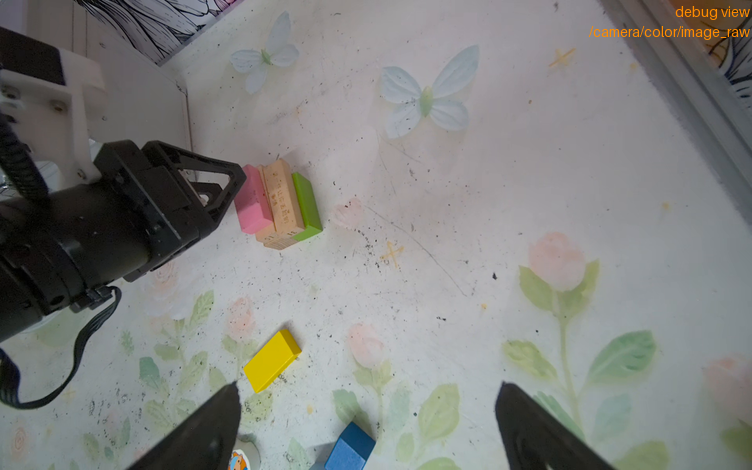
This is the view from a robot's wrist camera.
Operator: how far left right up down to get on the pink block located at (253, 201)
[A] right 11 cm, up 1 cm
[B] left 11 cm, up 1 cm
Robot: B
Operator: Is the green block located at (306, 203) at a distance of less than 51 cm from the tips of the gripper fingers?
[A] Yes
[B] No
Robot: A
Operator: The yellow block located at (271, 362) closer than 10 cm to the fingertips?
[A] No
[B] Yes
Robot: A
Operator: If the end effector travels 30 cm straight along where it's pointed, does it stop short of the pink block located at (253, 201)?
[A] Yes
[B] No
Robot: B
